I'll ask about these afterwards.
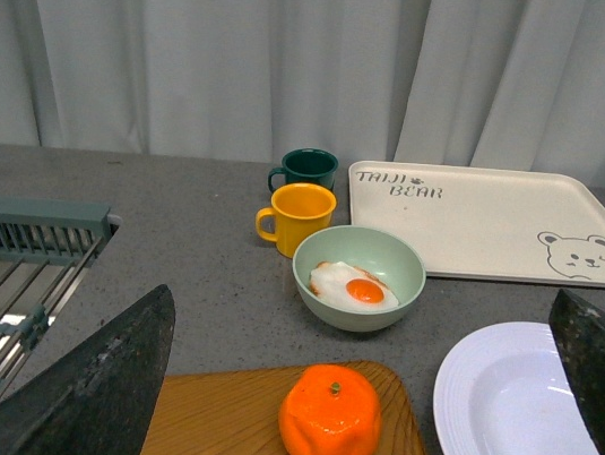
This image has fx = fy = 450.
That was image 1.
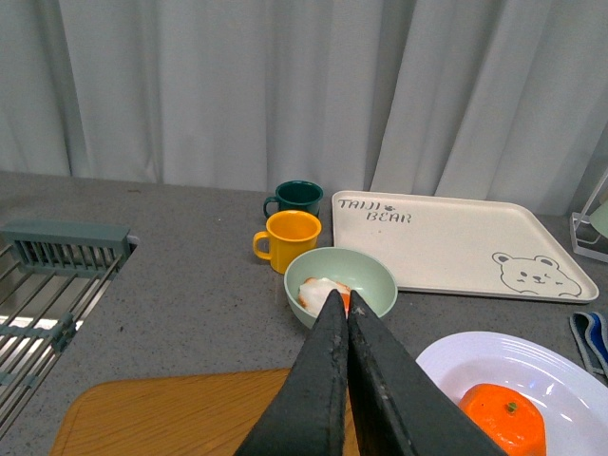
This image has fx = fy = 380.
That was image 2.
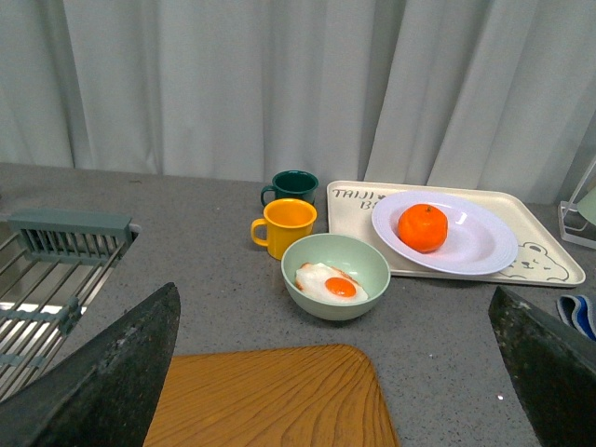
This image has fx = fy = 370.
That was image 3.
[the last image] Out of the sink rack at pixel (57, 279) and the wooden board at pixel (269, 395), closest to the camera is the wooden board.
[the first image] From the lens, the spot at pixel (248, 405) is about 14.7 inches away.
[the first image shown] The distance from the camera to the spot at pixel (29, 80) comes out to 28.9 inches.
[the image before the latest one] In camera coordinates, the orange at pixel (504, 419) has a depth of 12.4 inches.
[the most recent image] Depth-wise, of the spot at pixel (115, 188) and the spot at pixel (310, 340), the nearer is the spot at pixel (310, 340).
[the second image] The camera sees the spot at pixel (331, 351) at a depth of 2.9 inches.
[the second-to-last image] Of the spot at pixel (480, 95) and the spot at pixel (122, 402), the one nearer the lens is the spot at pixel (122, 402).
